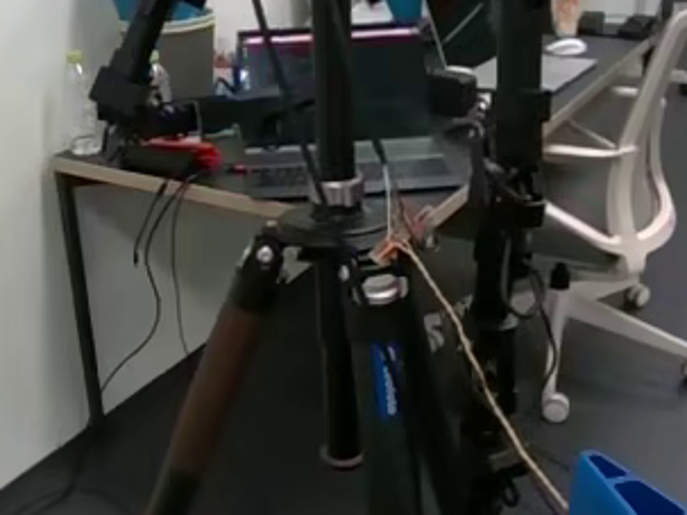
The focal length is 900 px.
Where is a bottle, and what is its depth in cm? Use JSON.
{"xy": [89, 141], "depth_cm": 180.7}
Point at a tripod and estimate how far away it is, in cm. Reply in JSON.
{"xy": [379, 373], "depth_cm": 69.6}
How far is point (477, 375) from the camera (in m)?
0.705
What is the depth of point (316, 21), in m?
0.650
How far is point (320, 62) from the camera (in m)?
0.659
